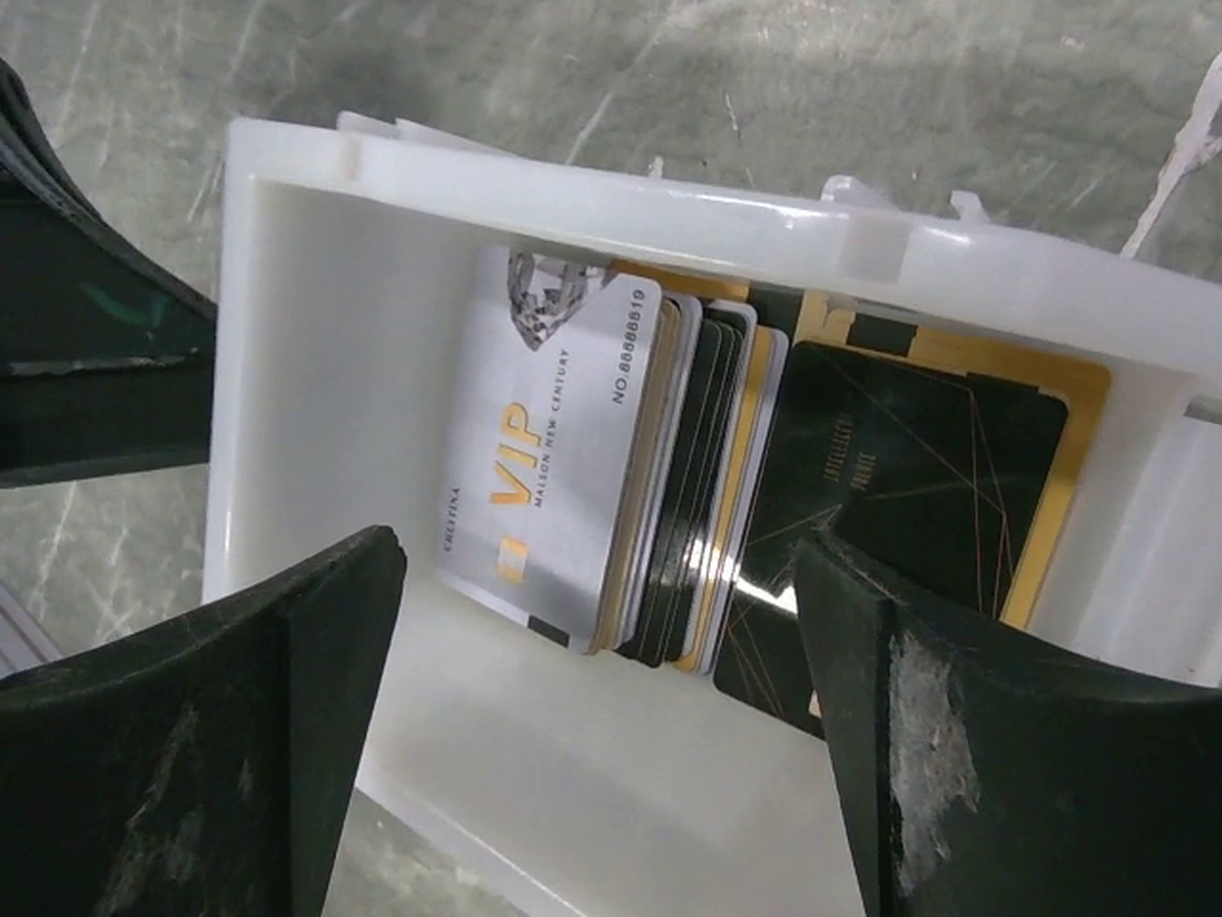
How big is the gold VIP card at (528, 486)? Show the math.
Actual size ≈ 8.9 cm
Opposite edges: (503, 614), (572, 264)
Apparent size = √((572 - 503)² + (614 - 264)²) = 357 px
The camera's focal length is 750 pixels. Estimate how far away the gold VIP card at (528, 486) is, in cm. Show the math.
Distance = focal length × actual size / apparent size = 750 × 8.9 / 357 = 18.7 cm
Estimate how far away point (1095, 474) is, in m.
0.14
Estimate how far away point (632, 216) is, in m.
0.10
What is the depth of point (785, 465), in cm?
16.4
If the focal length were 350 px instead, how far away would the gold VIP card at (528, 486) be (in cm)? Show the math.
Distance = focal length × actual size / apparent size = 350 × 8.9 / 357 = 8.7 cm
